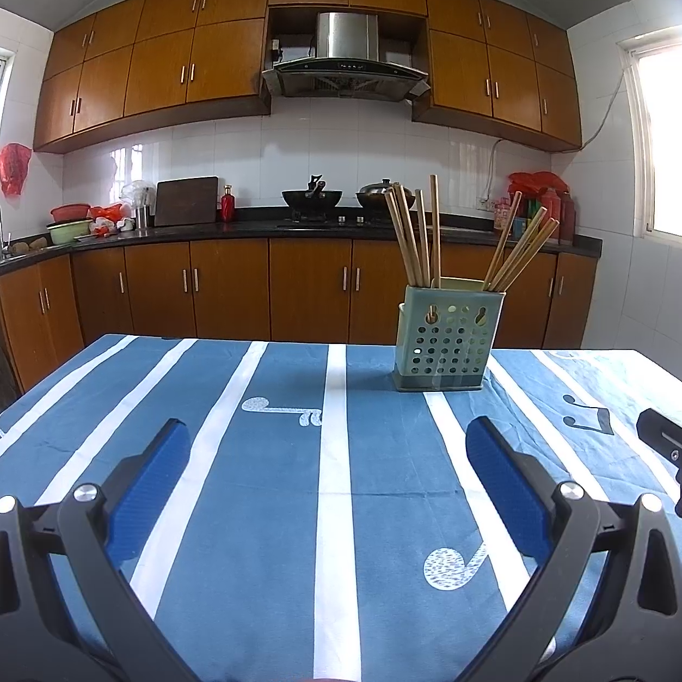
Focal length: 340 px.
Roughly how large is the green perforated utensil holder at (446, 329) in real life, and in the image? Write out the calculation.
Real size ≈ 15.6 cm
Edge pixels: (443, 391), (454, 278)
Size in pixels = √((454 − 443)² + (391 − 278)²) = 114 px
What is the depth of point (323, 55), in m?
1.369
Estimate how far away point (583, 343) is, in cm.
171.5
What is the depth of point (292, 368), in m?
0.489
